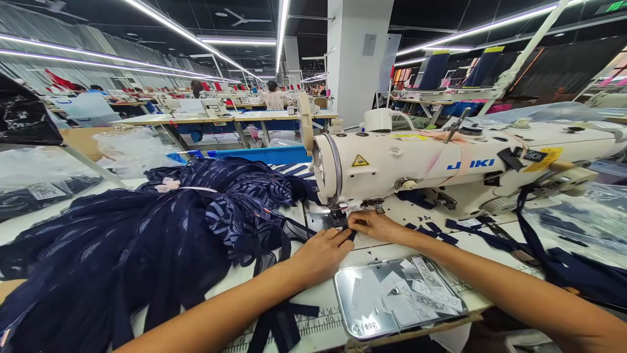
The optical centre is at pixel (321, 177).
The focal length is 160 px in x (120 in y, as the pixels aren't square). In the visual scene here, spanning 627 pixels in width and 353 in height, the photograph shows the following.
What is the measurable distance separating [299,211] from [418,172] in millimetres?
280

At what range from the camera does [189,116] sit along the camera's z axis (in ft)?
5.838

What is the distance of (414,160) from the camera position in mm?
187

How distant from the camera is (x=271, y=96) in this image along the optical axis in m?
2.645

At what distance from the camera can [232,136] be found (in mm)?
2289

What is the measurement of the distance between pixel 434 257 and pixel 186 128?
7.852ft

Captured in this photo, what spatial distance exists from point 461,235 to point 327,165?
0.351 metres

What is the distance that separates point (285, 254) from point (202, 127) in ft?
7.062

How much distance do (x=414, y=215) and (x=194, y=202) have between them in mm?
468

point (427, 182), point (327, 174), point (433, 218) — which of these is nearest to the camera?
point (327, 174)

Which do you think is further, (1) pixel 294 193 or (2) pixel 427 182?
(1) pixel 294 193

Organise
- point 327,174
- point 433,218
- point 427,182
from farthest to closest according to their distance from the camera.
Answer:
point 433,218
point 427,182
point 327,174

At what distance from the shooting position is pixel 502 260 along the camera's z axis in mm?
269

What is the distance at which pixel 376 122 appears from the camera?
234mm

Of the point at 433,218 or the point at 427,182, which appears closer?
the point at 427,182

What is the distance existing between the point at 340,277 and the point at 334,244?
0.068 metres

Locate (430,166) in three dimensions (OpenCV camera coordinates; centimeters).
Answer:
(13.4, -1.8, 19.1)

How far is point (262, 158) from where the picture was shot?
778 mm

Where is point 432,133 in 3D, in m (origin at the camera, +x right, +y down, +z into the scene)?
(0.165, -0.085, 0.229)

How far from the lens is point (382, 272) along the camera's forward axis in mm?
249

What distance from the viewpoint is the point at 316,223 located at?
0.342m

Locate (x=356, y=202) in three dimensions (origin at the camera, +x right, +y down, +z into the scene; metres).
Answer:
(0.053, 0.052, 0.235)
